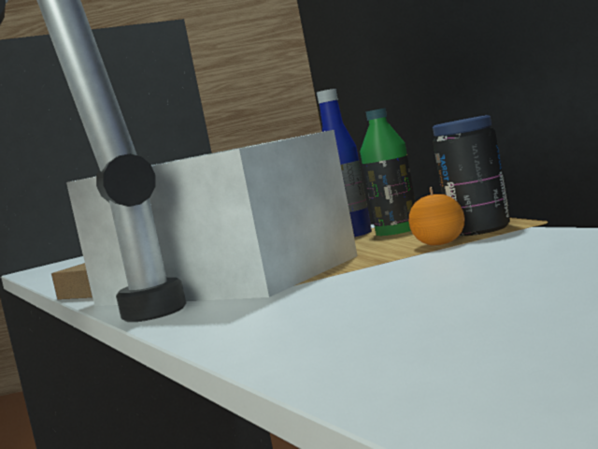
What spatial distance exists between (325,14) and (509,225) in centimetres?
104.6

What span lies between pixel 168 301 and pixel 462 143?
422mm

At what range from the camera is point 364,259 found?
1.037 meters

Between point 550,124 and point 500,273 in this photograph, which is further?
point 550,124

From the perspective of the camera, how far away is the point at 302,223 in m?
0.979

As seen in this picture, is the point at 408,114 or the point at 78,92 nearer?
the point at 78,92

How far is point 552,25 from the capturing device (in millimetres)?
1360

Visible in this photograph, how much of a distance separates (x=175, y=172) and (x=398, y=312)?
0.358 metres

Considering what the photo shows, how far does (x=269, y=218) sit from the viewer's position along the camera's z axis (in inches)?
36.51

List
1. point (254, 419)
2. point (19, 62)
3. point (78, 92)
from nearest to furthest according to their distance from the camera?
point (254, 419) < point (78, 92) < point (19, 62)

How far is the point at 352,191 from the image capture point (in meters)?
1.250

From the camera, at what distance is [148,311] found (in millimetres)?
914

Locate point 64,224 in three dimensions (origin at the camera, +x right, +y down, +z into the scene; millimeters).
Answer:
(-516, 1, 1777)

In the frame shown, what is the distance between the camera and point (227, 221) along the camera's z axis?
92.5 cm

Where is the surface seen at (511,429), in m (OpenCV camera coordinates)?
(0.113, 0.109, 0.428)

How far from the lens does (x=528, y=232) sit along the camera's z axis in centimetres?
100.3

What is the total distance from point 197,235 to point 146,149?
0.954 meters
